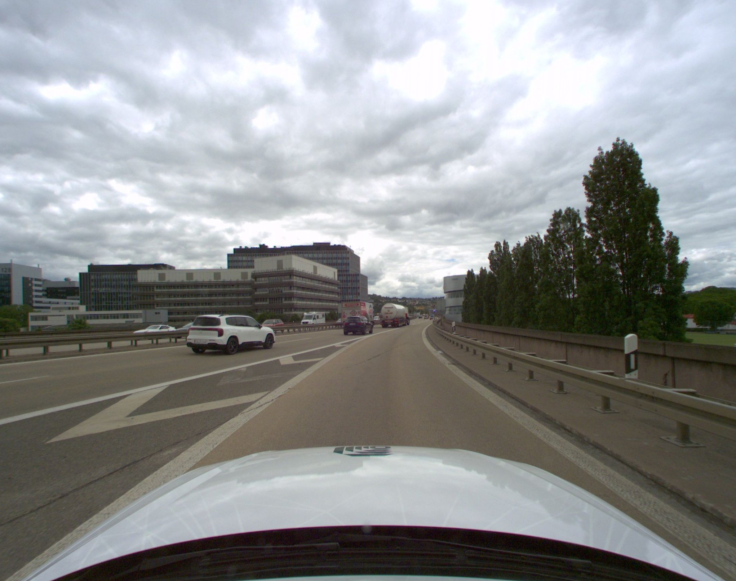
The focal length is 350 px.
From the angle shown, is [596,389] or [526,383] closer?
[596,389]

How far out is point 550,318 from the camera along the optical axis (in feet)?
119

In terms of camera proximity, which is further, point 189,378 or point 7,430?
point 189,378

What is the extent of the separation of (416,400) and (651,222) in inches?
1077

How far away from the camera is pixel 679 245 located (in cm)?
2460

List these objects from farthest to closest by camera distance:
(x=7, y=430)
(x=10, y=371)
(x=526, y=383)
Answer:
(x=10, y=371), (x=526, y=383), (x=7, y=430)

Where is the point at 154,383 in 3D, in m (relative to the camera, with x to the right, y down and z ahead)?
(-4.99, 2.17, 7.87)

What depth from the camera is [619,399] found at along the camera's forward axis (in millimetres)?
4490

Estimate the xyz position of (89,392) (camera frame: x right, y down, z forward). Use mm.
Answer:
(-5737, 2088, 6900)

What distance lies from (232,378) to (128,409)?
2.95 m

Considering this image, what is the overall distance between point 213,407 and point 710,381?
7338mm

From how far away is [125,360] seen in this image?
12029 mm

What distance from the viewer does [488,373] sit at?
9.02 metres

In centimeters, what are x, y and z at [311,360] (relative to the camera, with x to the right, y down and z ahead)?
(-207, 252, 1250)

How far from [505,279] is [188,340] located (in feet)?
173

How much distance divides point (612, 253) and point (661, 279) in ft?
12.5

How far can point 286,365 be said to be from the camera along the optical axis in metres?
11.1

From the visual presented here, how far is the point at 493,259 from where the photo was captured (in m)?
76.7

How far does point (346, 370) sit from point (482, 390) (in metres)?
4.09

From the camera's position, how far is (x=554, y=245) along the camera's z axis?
37.5 meters

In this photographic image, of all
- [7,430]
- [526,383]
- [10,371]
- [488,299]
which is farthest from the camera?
[488,299]

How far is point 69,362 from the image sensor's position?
37.4 ft

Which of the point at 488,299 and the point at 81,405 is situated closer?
the point at 81,405
